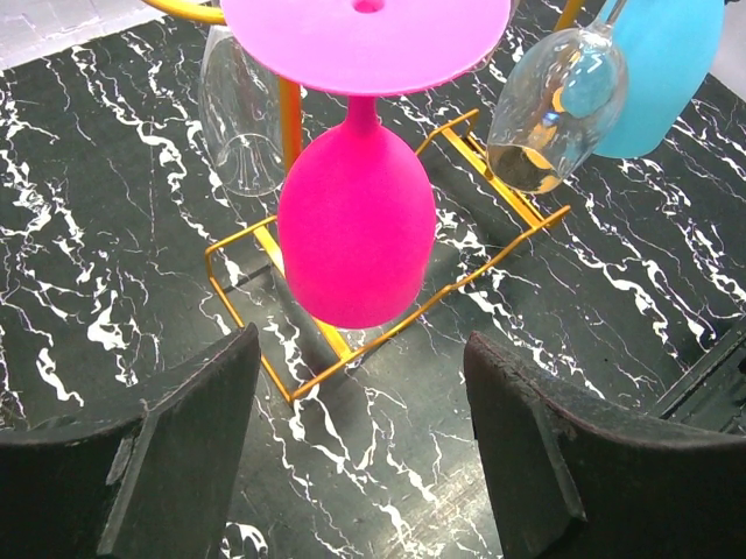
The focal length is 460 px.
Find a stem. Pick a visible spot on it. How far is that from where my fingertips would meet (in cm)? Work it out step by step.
Where the fingertips would meet: at (358, 340), depth ≈ 14.9 cm
Stem: at (361, 119), depth ≈ 15.9 cm
Forward = object depth − fingertip depth = 15.9 − 14.9 = 1.0 cm
Right of the fingertips ≈ 0.1 cm
Down from the fingertips ≈ -7.6 cm
Distance = √(forward² + right² + down²) = √(1.0² + 0.1² + (-7.6)²) = 7.7 cm
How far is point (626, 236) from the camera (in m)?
0.517
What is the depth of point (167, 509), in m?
0.082
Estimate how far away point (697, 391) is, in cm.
45.3
